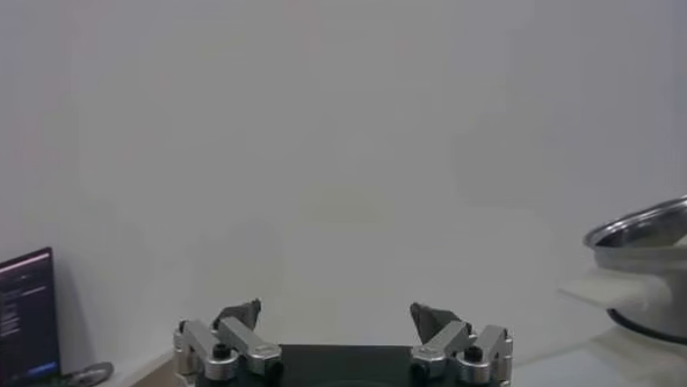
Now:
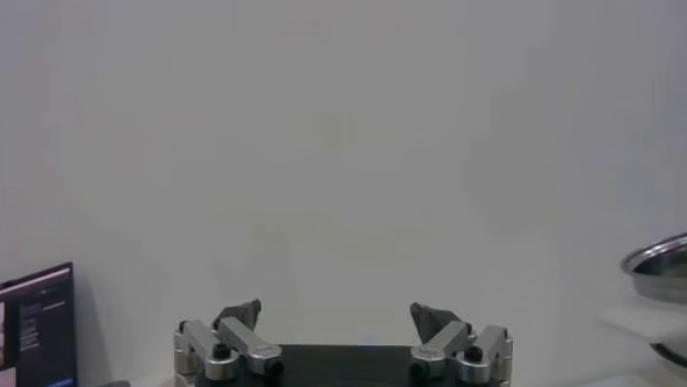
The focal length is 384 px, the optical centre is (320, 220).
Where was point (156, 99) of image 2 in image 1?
[133, 80]
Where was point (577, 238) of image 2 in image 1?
[550, 217]
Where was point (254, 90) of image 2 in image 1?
[234, 70]
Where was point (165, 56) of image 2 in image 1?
[141, 35]
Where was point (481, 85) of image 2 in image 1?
[459, 66]
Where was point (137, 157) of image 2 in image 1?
[115, 139]
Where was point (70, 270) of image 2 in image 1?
[49, 255]
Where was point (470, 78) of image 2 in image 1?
[449, 59]
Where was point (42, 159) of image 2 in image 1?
[16, 142]
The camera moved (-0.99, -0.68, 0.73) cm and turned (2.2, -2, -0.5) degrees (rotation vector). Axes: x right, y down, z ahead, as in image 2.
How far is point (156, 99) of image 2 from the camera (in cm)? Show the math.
Match in image 1: (133, 80)
Lens distortion: small
Corrected for the turn = (133, 80) rotated by (-2.2, 2, 0.5) degrees = (153, 97)
Disparity in x = 153 - 156 = -3 px, too small to triangulate
Depth by eye: about 78.3 cm
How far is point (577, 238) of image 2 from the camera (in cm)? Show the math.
Match in image 1: (550, 217)
Lens distortion: small
Corrected for the turn = (550, 217) rotated by (-2.2, 2, 0.5) degrees = (569, 234)
Disparity in x = 569 - 577 = -8 px, too small to triangulate
Depth by eye: about 62.8 cm
